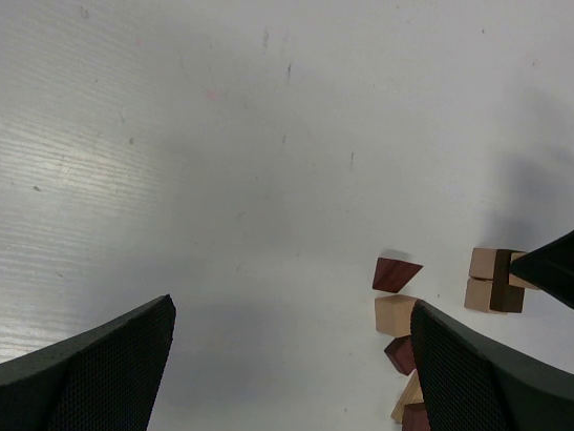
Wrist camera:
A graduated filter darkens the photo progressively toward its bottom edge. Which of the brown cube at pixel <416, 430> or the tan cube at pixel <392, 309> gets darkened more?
the brown cube
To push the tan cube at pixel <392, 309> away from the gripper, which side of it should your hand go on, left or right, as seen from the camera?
left
